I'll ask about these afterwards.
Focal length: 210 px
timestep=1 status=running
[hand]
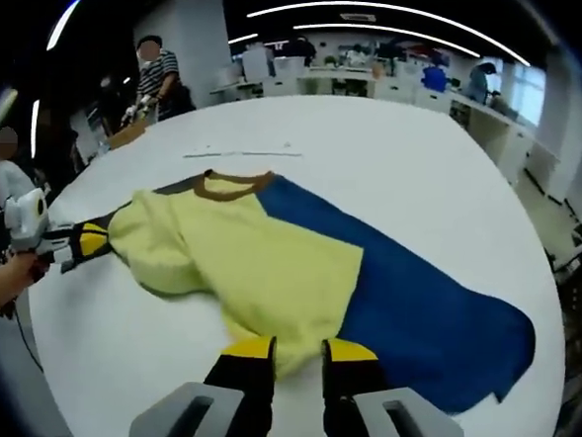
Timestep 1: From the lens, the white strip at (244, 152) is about 15 inches away.
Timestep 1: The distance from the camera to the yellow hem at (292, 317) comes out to 5 inches.
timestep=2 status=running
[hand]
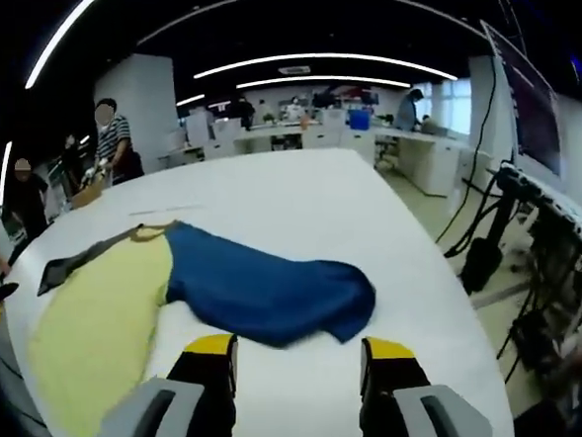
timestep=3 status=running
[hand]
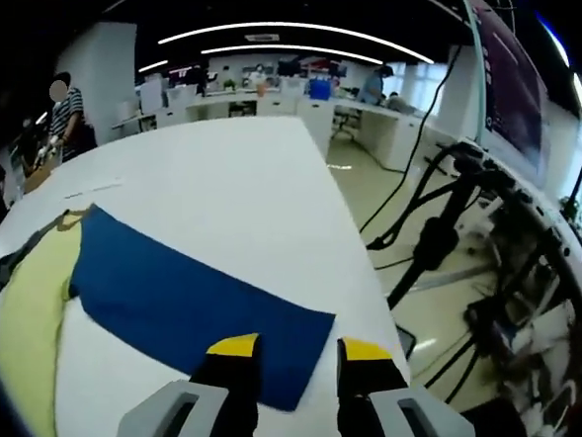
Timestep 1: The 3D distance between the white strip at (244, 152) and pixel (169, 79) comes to 58 inches.
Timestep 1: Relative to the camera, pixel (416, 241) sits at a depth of 7 inches.
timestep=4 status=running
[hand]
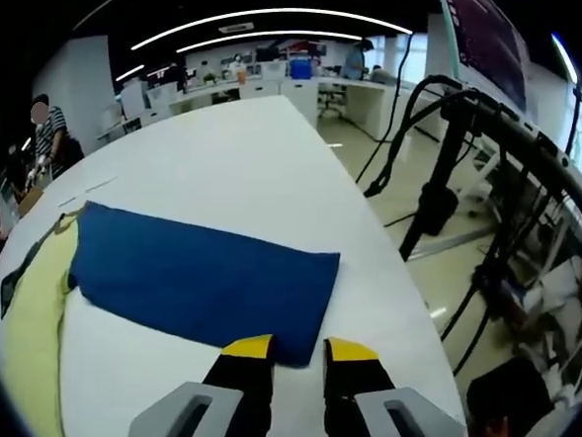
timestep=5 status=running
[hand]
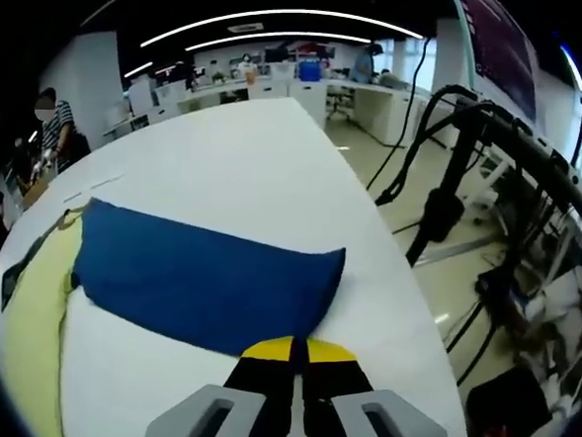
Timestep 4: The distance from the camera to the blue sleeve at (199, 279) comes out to 6 inches.
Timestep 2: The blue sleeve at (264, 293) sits 8 inches from the camera.
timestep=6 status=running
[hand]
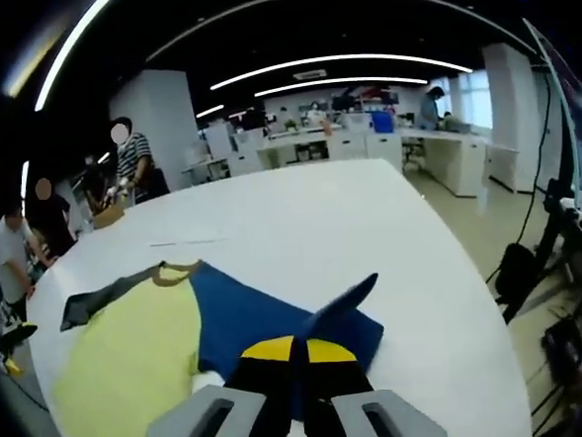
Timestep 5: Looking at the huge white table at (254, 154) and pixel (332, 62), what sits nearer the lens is the huge white table at (254, 154).
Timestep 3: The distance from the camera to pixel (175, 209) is 11 inches.
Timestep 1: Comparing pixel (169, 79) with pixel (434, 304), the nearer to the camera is pixel (434, 304).
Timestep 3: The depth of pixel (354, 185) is 79 inches.
